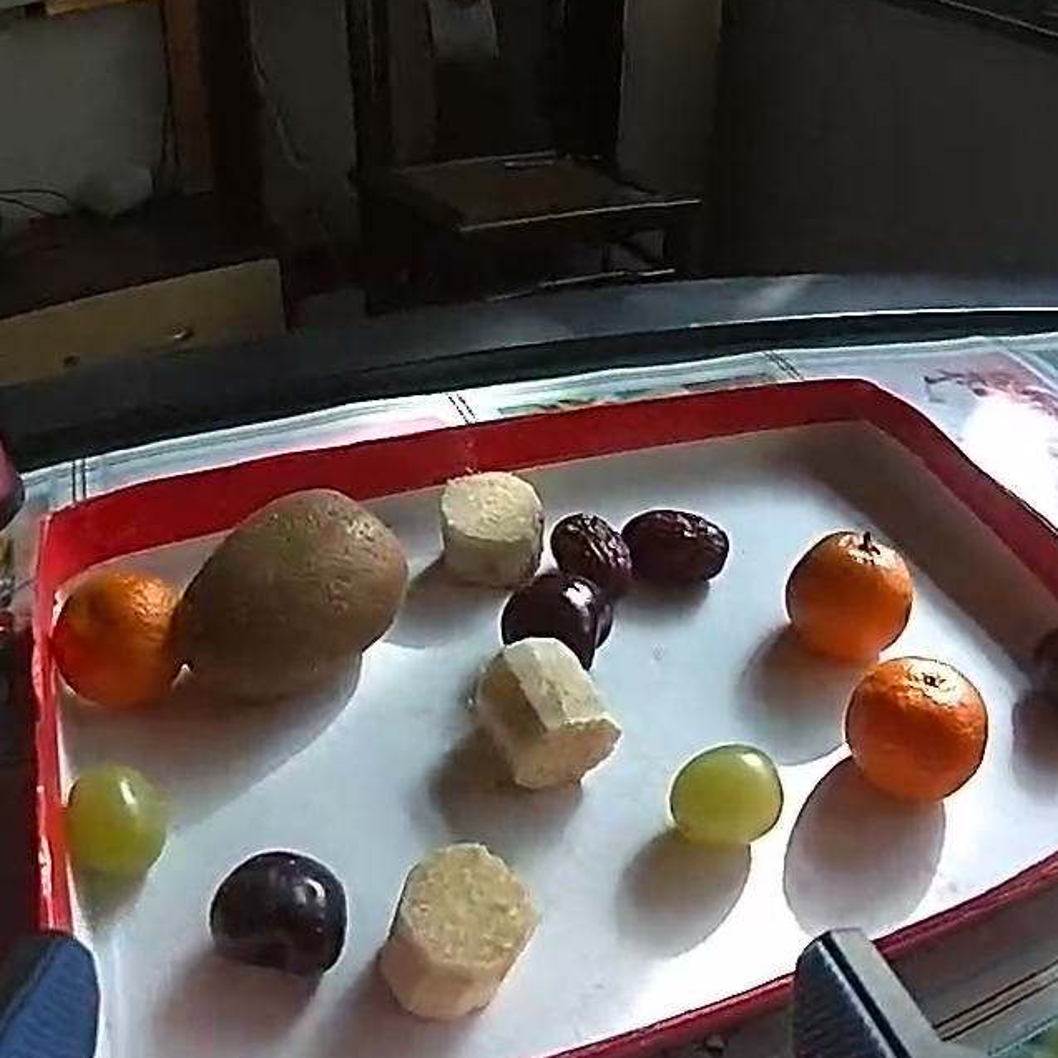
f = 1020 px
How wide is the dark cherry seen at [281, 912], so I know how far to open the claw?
2.7 cm.
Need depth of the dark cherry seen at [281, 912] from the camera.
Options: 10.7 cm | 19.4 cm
19.4 cm
